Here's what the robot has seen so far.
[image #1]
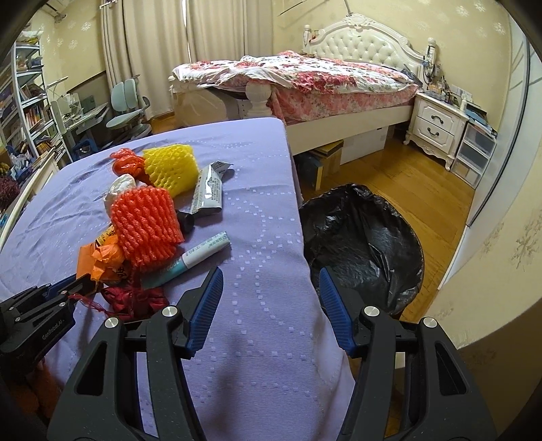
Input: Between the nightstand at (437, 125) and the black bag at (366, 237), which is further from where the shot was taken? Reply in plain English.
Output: Of the black bag at (366, 237) and the nightstand at (437, 125), the one sitting further away is the nightstand.
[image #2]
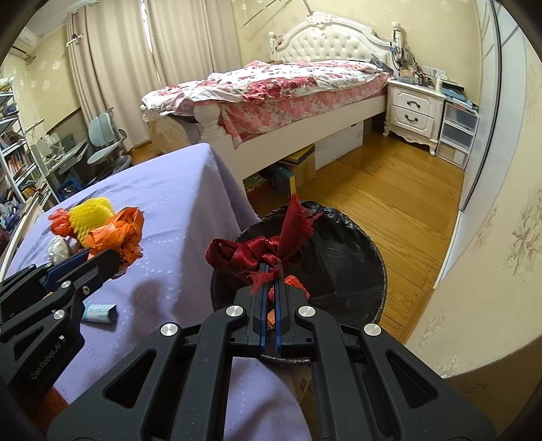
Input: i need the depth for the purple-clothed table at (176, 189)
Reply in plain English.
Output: The distance between the lens and the purple-clothed table at (176, 189) is 265 millimeters.
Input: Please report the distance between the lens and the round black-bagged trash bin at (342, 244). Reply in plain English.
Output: In this image, the depth of the round black-bagged trash bin at (342, 244) is roughly 353 millimeters.
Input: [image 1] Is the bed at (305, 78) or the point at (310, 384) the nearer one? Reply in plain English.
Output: For the bed at (305, 78) versus the point at (310, 384), closer to the camera is the point at (310, 384).
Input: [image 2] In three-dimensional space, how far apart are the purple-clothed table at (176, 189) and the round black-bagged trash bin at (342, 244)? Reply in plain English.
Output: The straight-line distance between the purple-clothed table at (176, 189) and the round black-bagged trash bin at (342, 244) is 283 millimeters.
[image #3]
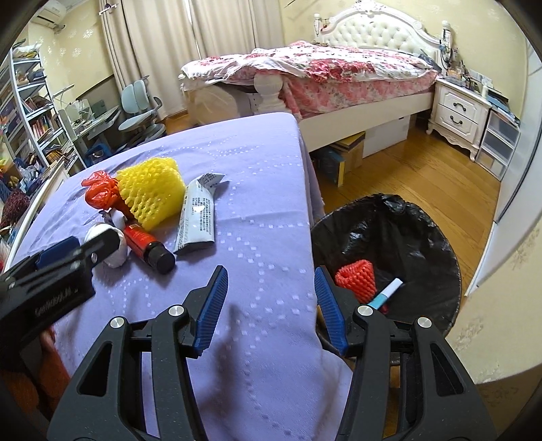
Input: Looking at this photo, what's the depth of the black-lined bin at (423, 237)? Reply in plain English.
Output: The picture puts the black-lined bin at (423, 237) at a depth of 288 millimeters.
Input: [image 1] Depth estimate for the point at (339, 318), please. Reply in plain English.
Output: The point at (339, 318) lies at roughly 79 millimeters from the camera.
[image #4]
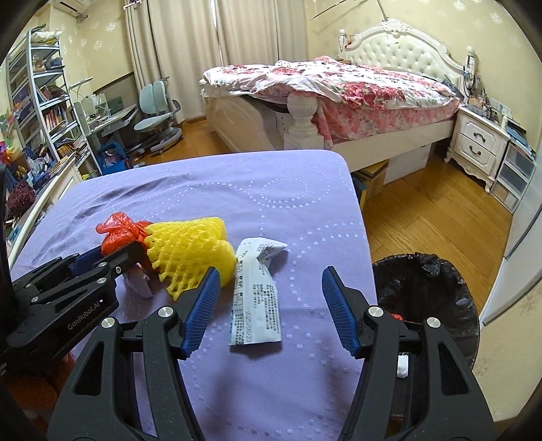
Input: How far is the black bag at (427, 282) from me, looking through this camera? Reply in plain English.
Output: The distance between the lens and the black bag at (427, 282) is 271 millimeters.
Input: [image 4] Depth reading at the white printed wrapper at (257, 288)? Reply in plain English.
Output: In camera coordinates, the white printed wrapper at (257, 288) has a depth of 140 millimeters.
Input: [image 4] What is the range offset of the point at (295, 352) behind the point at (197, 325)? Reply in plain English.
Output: Measured from the camera, the point at (295, 352) sits behind the point at (197, 325) by 42 millimeters.
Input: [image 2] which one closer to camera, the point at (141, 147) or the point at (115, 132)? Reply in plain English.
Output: Between the point at (141, 147) and the point at (115, 132), the one that comes first in depth is the point at (115, 132).
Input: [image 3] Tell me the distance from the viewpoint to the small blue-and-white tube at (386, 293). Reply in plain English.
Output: The estimated depth of the small blue-and-white tube at (386, 293) from the camera is 294 millimeters.
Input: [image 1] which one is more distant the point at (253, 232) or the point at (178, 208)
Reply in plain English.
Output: Between the point at (253, 232) and the point at (178, 208), the one lying at greater depth is the point at (178, 208).
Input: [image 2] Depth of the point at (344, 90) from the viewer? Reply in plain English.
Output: The depth at the point at (344, 90) is 1016 millimeters.
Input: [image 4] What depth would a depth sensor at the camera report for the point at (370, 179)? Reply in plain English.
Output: Relative to the camera, the point at (370, 179) sits at a depth of 920 millimeters.
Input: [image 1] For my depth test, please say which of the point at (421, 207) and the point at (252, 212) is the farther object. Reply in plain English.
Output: Comparing the point at (252, 212) and the point at (421, 207), the more distant object is the point at (421, 207).
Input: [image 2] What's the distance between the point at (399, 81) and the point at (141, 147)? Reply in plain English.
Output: Between the point at (399, 81) and the point at (141, 147), the distance is 3115 millimeters.
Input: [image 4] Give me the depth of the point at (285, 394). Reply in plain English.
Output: The distance from the camera to the point at (285, 394) is 100 millimeters.
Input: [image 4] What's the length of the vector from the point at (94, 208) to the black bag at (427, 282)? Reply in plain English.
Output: A straight line from the point at (94, 208) to the black bag at (427, 282) would be 614 millimeters long.
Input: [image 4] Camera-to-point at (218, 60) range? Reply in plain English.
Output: The point at (218, 60) has a depth from the camera of 2052 millimeters.
